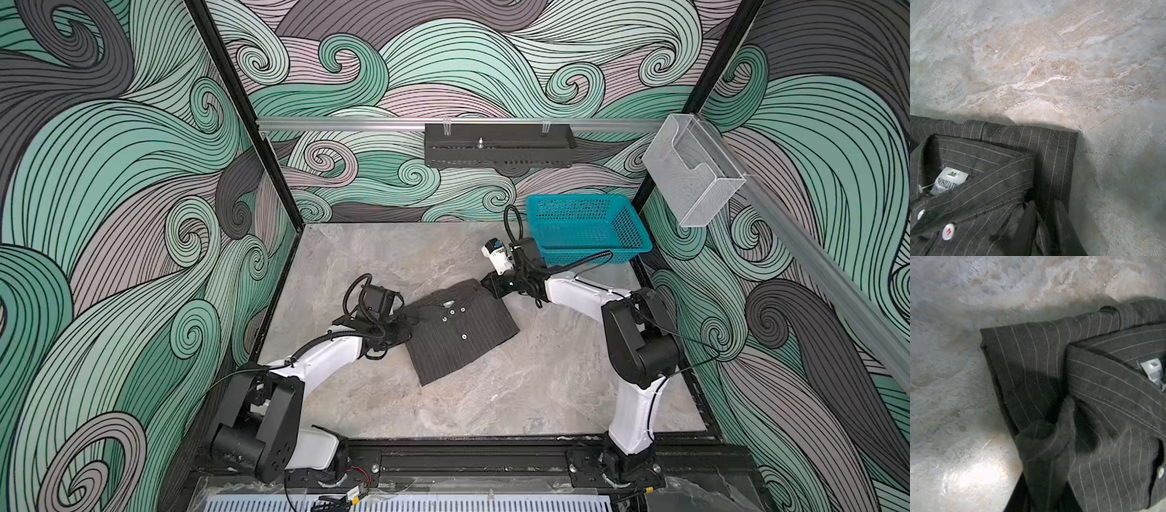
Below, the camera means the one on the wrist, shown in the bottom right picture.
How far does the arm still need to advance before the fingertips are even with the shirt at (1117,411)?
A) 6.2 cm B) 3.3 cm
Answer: B
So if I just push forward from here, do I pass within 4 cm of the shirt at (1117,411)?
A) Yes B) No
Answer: B
